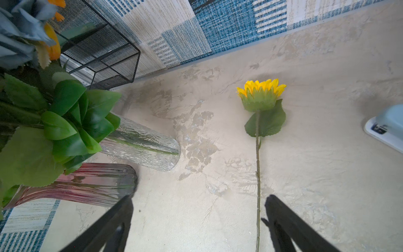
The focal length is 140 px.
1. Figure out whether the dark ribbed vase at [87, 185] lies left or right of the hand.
Left.
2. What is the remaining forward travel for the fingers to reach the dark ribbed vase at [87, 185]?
Around 15.5cm.
